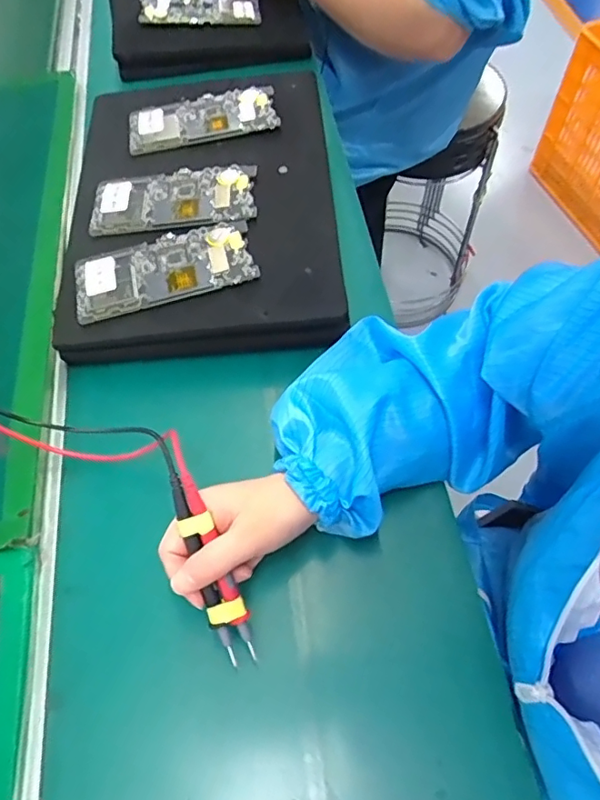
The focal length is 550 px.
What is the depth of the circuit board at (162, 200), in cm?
52.2
